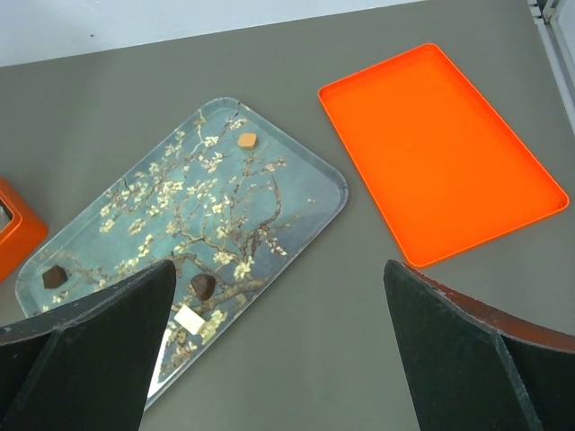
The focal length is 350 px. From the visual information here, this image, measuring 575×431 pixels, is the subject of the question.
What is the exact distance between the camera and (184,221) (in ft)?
1.691

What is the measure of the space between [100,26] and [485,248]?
0.804 m

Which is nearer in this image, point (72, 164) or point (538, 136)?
point (538, 136)

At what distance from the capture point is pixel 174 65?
68.1 centimetres

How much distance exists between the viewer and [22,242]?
21.33 inches

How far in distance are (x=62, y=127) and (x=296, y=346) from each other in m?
0.612

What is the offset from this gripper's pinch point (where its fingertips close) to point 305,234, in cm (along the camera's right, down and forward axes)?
(2.8, 0.2, 31.9)

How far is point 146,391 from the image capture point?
11.9cm

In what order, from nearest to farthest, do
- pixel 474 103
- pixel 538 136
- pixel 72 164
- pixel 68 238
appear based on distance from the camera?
pixel 538 136
pixel 474 103
pixel 68 238
pixel 72 164

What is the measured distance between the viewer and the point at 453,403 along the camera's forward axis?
3.52 inches

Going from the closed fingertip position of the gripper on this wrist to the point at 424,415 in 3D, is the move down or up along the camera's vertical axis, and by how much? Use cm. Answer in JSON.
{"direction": "down", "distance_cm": 4.1}

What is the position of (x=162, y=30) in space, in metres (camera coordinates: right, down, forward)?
(-0.254, -0.380, 0.706)

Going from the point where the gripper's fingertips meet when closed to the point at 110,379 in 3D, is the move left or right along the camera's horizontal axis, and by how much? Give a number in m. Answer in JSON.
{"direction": "left", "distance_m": 0.044}

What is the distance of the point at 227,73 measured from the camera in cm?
63.8

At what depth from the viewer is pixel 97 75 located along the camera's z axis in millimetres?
720

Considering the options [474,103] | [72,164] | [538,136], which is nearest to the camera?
[538,136]

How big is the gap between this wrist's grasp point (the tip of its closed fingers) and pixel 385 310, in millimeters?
299

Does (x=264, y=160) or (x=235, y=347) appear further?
(x=264, y=160)

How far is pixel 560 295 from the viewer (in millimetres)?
378

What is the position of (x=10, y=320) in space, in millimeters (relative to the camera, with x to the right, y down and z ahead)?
(-410, 151, 515)

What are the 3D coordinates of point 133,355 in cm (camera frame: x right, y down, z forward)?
(-4.8, 4.2, 10.8)

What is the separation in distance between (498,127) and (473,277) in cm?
21.9

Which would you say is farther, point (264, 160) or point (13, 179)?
point (13, 179)

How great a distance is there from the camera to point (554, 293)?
380 mm

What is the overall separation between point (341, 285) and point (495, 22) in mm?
492

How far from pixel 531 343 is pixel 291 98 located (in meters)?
0.561

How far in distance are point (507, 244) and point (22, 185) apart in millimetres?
777
